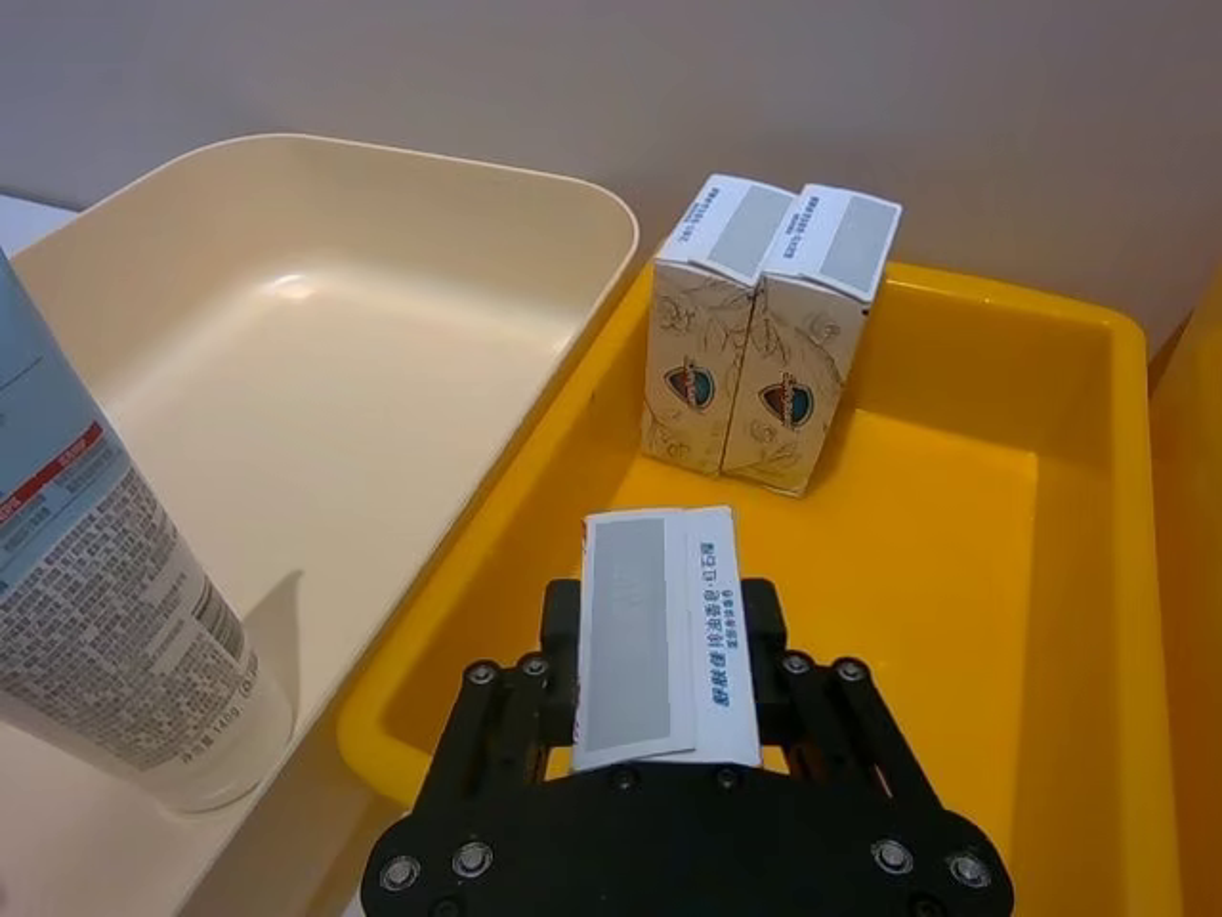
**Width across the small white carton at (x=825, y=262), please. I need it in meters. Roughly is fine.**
approximately 0.03 meters

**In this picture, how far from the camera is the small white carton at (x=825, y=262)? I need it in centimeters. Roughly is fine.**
approximately 24 centimeters

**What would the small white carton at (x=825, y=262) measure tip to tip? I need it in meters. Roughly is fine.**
approximately 0.11 meters

